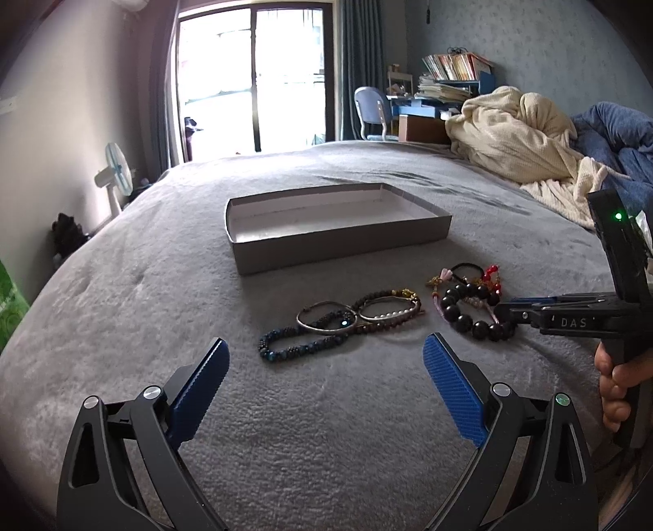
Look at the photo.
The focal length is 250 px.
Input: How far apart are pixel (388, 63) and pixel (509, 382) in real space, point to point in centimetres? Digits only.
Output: 289.4
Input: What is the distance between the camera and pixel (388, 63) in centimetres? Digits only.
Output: 189.8
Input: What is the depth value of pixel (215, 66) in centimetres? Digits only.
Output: 192.8
